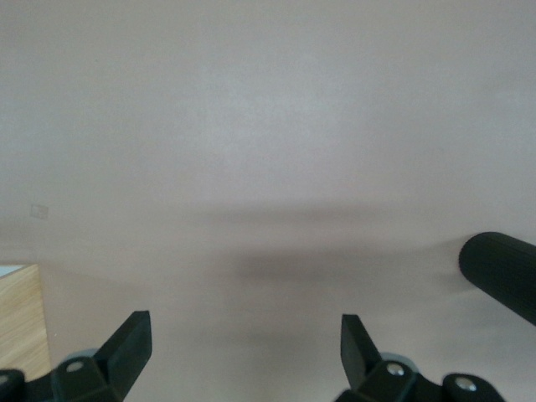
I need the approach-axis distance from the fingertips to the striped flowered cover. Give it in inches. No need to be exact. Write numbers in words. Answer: no striped flowered cover visible
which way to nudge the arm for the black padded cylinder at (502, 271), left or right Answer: right
